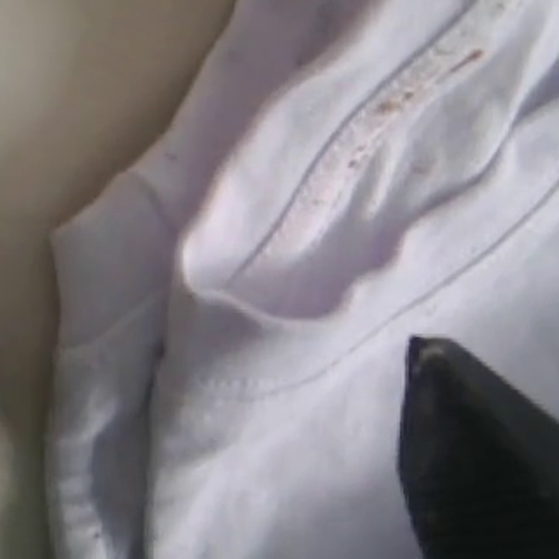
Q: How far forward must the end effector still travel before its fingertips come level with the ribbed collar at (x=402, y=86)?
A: 29 mm
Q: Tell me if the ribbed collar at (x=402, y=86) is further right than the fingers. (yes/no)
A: yes
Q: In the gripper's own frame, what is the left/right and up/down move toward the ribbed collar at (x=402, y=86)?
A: right by 32 mm, up by 37 mm
